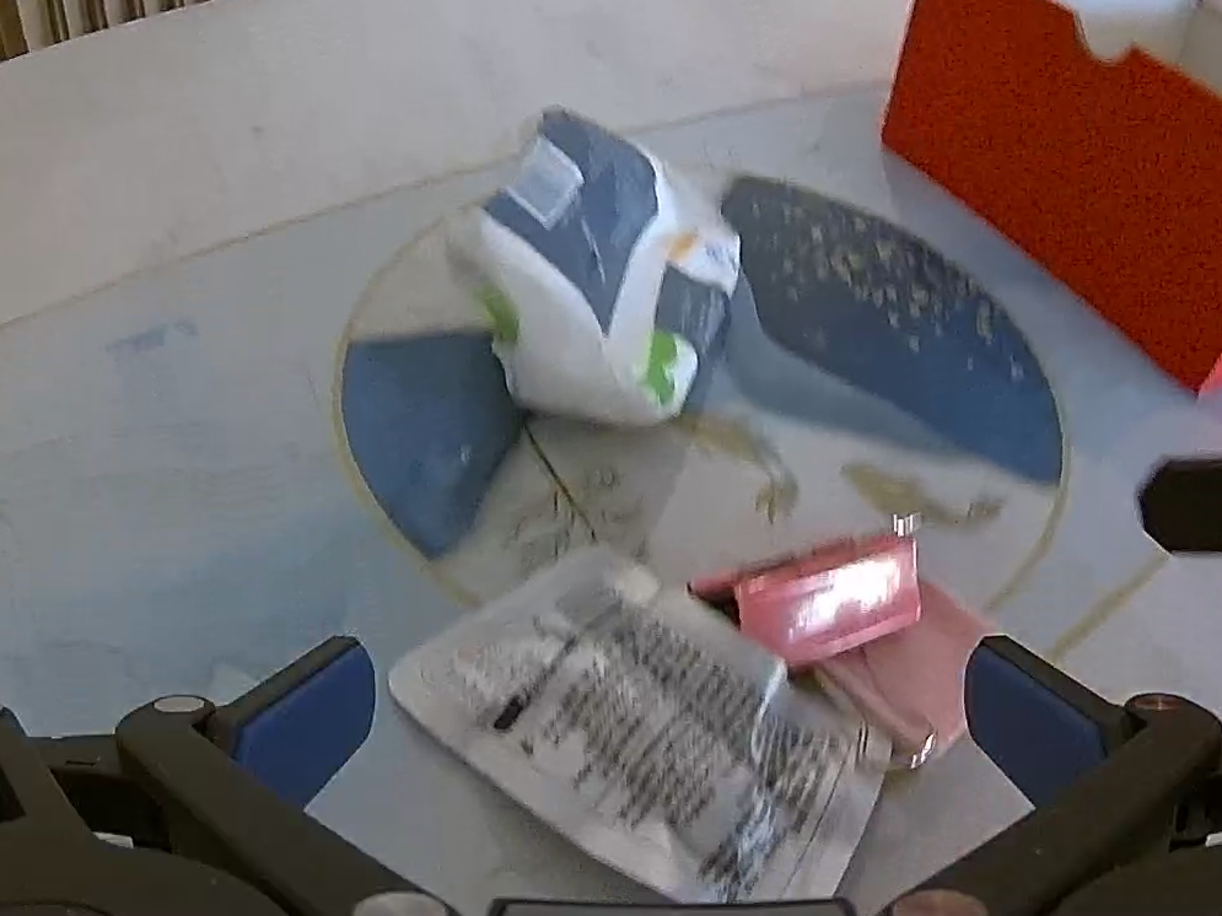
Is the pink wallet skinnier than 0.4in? No.
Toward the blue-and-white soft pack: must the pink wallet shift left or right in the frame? left
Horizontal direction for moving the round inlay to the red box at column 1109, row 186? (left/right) right
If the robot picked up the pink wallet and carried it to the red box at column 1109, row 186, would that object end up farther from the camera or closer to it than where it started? farther
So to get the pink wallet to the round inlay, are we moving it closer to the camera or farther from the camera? farther
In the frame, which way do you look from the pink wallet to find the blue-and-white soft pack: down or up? up
